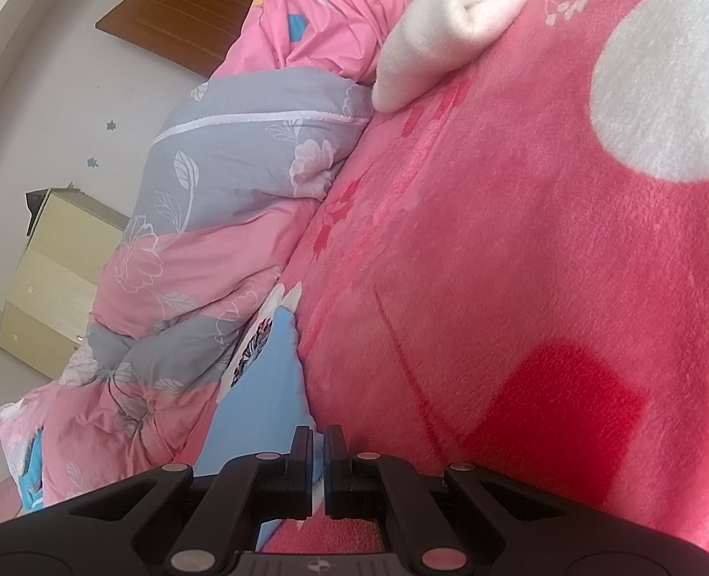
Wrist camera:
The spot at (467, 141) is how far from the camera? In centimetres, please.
Around 22.6 centimetres

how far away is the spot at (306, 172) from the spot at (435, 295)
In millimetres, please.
Around 433 millimetres

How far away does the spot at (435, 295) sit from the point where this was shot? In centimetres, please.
Around 16.7 centimetres

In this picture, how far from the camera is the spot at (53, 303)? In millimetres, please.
Around 1955 millimetres

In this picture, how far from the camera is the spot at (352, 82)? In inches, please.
Around 22.3 inches

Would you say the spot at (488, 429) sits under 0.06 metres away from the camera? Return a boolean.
False

